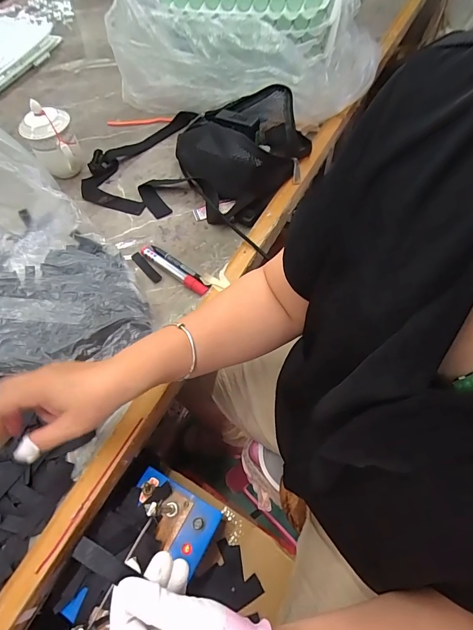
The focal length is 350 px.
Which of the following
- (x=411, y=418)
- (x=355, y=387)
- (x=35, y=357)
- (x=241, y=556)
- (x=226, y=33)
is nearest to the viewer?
(x=411, y=418)

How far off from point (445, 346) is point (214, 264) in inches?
15.42

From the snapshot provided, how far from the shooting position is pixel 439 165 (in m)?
0.21

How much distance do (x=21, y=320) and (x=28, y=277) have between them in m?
0.08

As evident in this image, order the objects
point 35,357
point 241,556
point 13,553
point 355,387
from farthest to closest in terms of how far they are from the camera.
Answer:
point 241,556, point 35,357, point 13,553, point 355,387

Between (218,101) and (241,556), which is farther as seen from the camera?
(218,101)

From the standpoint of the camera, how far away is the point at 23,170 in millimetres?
568

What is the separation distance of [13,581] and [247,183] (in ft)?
1.99

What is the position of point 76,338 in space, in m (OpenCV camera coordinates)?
(-0.213, 0.032, 0.461)

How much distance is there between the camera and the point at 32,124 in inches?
23.41

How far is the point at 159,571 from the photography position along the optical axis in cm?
28.0

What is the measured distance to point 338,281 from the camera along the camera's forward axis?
28.4 centimetres

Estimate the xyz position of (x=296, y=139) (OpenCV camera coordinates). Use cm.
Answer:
(10.1, -30.1, 62.5)

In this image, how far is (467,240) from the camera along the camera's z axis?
0.656ft

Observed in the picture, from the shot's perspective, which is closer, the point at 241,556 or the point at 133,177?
the point at 241,556

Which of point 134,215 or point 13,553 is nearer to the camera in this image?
point 13,553

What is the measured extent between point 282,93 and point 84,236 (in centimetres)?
43.3

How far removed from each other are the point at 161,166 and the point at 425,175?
581 mm

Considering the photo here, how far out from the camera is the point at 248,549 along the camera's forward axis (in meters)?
0.51

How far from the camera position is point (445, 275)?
0.689 feet

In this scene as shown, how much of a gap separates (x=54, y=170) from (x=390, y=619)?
78.7 centimetres

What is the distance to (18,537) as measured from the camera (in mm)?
358

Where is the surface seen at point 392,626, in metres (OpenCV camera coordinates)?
(0.124, 0.248, 0.279)
